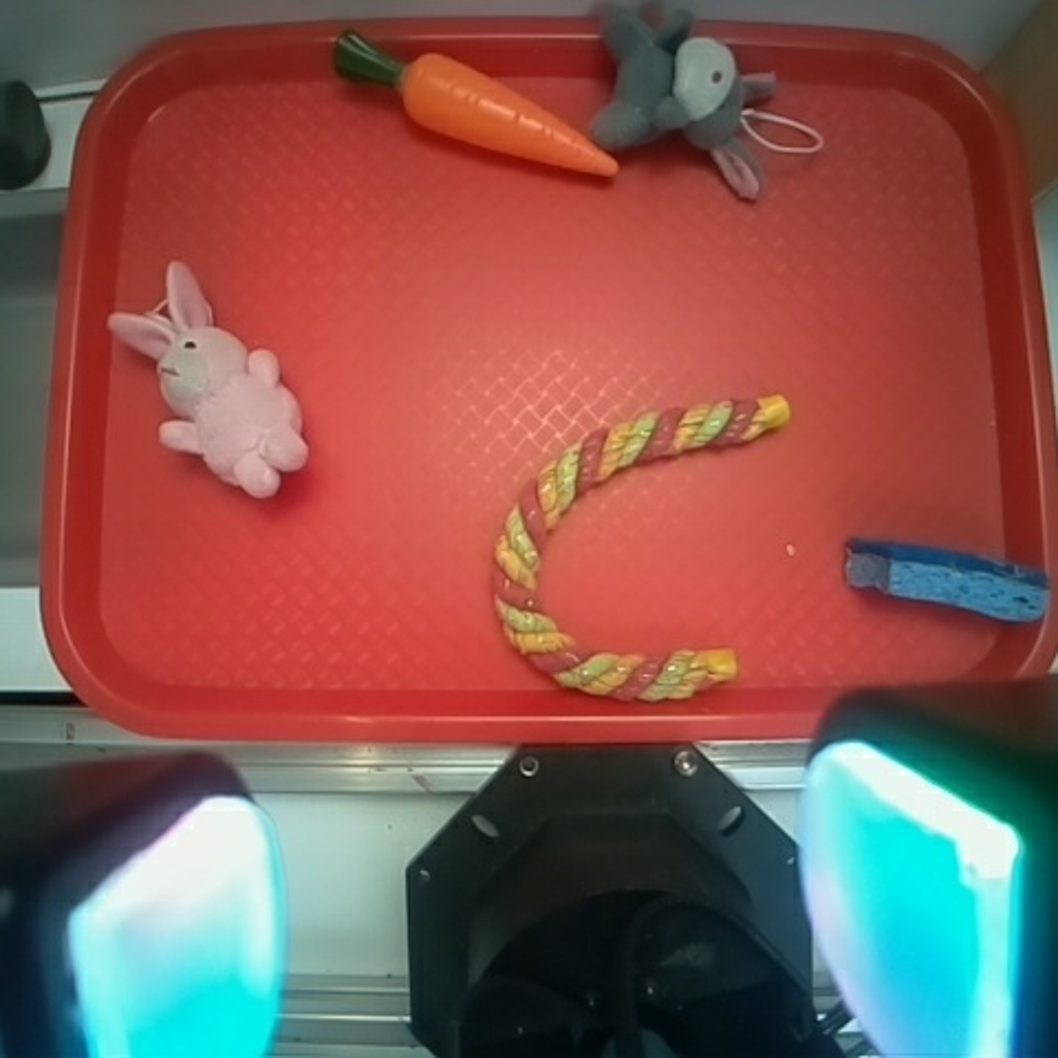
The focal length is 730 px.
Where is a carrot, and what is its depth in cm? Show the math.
Location: (477, 111)
Edges: (336, 45), (611, 175)
Size in pixels = sqrt((611 - 336)**2 + (175 - 45)**2) = 304 px
True size ~ 13.3 cm
Depth = focal length * true size / size in pixels = 730 * 13.3 / 304 = 31.9 cm
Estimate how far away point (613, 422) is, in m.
0.311
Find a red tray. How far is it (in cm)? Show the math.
Location: (536, 265)
Edges: (54, 380), (1051, 385)
Size in pixels = sqrt((1051 - 54)**2 + (385 - 380)**2) = 997 px
True size ~ 42.6 cm
Depth = focal length * true size / size in pixels = 730 * 42.6 / 997 = 31.2 cm
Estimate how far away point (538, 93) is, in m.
0.323
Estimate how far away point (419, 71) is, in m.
0.303
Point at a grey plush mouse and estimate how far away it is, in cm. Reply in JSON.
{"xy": [673, 87], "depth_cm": 30.3}
